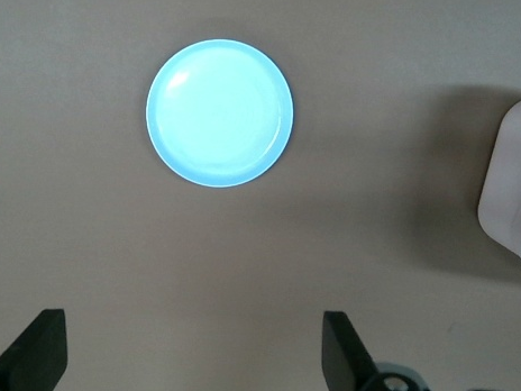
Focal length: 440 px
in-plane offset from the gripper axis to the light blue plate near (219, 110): 0.01 metres to the right / 0.10 metres up
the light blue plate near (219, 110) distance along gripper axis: 0.41 metres
